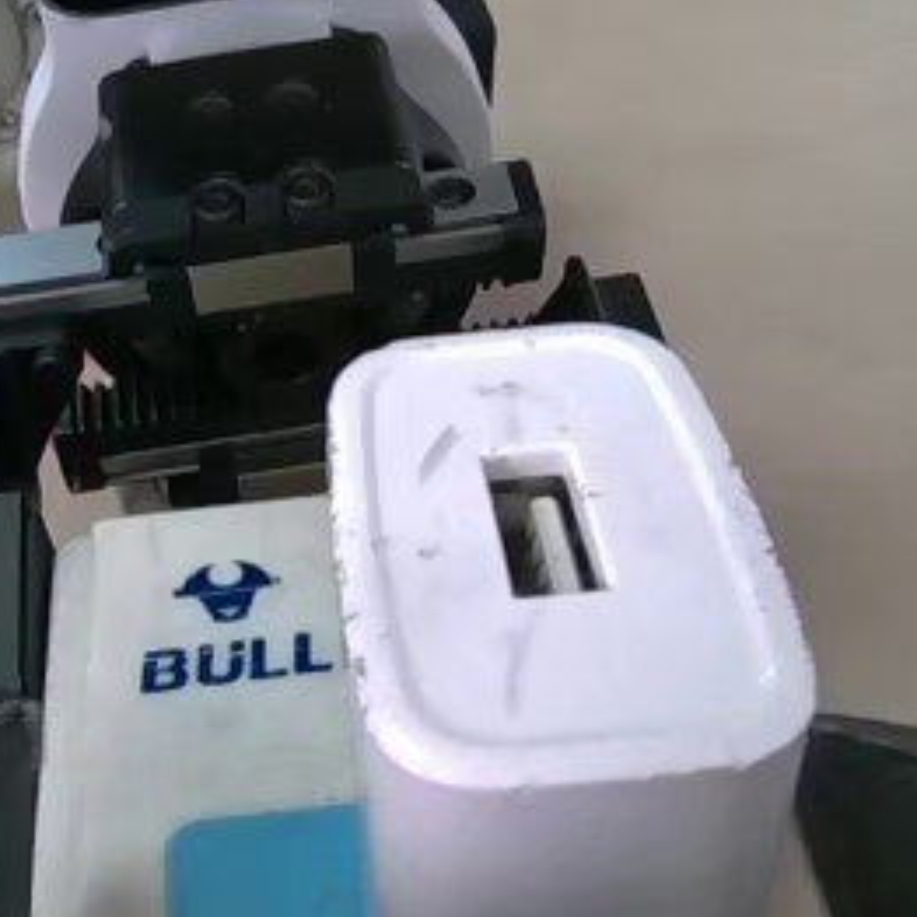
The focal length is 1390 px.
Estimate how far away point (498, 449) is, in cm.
9.3
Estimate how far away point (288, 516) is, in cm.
14.1
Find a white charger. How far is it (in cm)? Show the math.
Pixel: (561, 719)
Edge pixels: (365, 781), (804, 742)
Span in the image = √((804 − 365)² + (781 − 742)²) = 441 px
Physical span ≈ 2.4 cm
Depth = focal length × physical span ÷ span in the image = 1390 × 2.4 ÷ 441 = 7.6 cm
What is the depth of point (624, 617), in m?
0.08
